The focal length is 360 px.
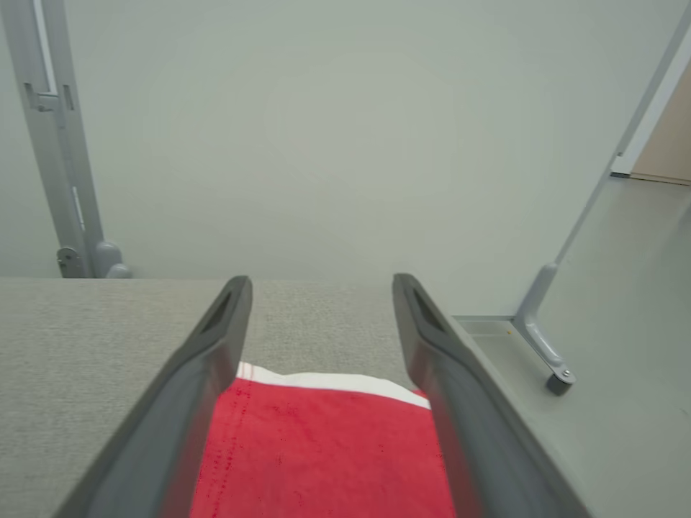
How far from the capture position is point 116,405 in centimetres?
21.8

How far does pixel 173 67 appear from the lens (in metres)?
0.449

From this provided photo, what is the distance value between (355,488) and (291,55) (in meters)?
0.493

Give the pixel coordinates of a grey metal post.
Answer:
(57, 179)

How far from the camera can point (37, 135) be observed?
1.468ft

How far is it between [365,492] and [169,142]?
1.635 ft

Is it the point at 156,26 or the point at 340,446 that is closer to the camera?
the point at 340,446

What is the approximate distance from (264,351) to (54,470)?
153mm

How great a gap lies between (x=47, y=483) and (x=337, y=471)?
160mm

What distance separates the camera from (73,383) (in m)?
0.222

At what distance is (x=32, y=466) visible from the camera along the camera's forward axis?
0.574 ft

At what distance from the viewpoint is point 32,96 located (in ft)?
1.392

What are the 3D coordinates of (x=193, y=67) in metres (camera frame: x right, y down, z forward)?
(-0.204, -0.260, 0.456)

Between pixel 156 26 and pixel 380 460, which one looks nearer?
pixel 380 460

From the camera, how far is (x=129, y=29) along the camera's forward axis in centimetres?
41.5

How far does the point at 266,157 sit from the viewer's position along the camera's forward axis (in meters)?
0.536

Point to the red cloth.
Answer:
(316, 453)

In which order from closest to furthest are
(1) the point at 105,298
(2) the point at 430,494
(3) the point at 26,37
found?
(2) the point at 430,494
(1) the point at 105,298
(3) the point at 26,37

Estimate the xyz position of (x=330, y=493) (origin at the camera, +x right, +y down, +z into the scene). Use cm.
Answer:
(-0.9, 12.7, 19.0)
